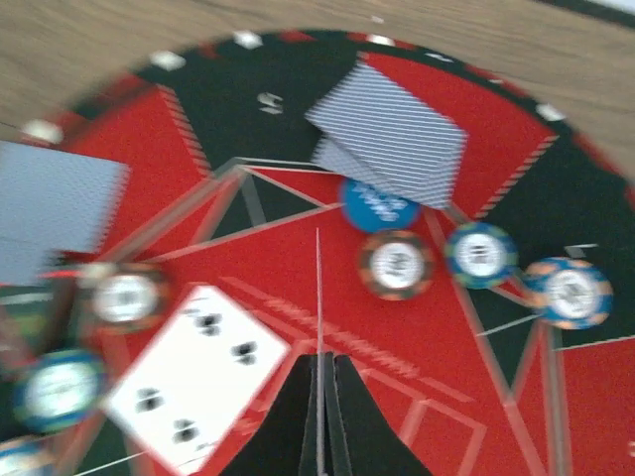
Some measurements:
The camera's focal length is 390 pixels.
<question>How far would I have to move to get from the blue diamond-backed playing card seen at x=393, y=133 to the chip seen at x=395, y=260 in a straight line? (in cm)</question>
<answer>8.8 cm</answer>
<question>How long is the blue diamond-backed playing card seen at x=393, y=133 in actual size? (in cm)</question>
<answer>10.1 cm</answer>
